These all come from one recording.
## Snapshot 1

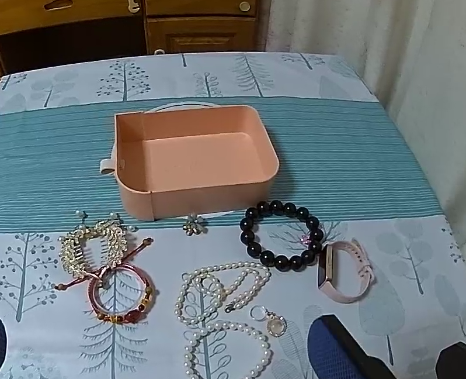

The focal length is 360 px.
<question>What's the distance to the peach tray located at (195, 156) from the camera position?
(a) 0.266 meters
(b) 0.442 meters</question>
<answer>b</answer>
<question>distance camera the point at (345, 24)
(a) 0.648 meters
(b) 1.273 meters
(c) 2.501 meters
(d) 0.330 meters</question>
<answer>a</answer>
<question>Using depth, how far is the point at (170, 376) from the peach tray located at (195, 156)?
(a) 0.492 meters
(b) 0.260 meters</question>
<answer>b</answer>
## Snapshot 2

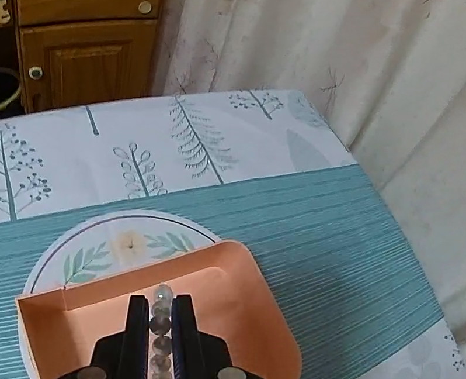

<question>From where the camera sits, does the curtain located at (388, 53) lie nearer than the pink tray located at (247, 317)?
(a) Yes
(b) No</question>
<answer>b</answer>
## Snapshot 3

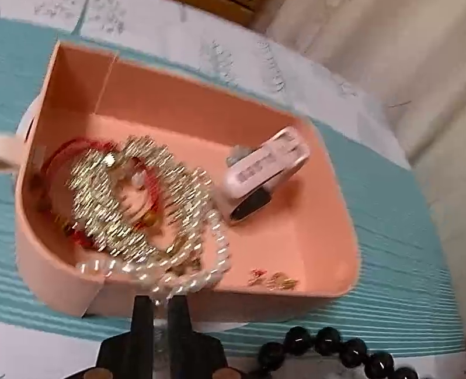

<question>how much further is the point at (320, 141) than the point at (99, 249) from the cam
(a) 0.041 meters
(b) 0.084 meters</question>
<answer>b</answer>
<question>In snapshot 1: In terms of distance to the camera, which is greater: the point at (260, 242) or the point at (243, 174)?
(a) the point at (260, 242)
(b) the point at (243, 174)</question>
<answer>b</answer>
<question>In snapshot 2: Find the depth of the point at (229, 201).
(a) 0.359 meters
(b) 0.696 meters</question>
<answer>a</answer>
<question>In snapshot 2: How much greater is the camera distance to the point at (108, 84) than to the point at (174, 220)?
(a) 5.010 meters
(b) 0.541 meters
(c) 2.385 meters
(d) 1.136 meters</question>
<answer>b</answer>
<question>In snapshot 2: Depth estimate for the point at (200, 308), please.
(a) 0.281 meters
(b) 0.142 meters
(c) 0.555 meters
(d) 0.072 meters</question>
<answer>a</answer>
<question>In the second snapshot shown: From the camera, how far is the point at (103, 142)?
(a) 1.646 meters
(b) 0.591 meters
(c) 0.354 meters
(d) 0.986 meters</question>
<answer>c</answer>
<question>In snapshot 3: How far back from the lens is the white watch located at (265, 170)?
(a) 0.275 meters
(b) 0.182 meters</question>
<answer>b</answer>
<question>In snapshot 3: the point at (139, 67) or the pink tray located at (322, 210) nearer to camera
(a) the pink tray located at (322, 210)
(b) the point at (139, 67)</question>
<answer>b</answer>
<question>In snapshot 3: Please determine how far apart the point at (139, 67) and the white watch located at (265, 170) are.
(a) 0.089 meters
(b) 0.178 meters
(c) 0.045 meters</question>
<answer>a</answer>
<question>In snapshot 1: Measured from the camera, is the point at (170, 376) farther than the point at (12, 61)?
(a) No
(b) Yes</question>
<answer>a</answer>
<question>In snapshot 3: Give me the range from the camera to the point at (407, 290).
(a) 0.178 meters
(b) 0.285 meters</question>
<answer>b</answer>
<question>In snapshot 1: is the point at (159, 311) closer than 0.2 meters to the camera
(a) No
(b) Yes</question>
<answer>a</answer>
